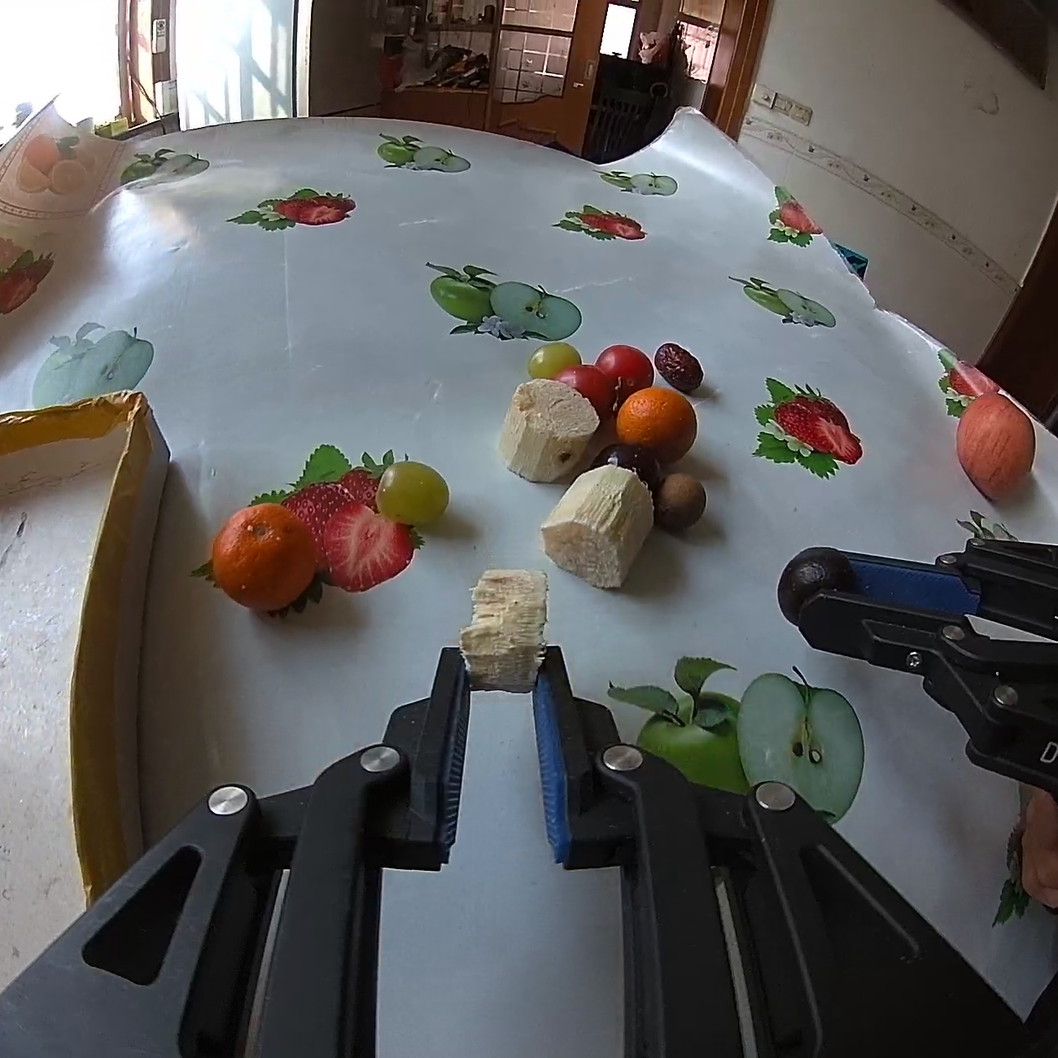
More than 6 centimetres wide: is that true of the green grape near column 412, row 490?
a: Yes b: No
b
Tell me the distance between the green grape near column 412, row 490 and the fruit-print cloth near column 303, row 332.
a: 13 centimetres b: 25 centimetres
a
How far is the orange fruit near column 263, row 553 from where the picture was taken?
a: 106 centimetres b: 54 centimetres c: 14 centimetres d: 28 centimetres
c
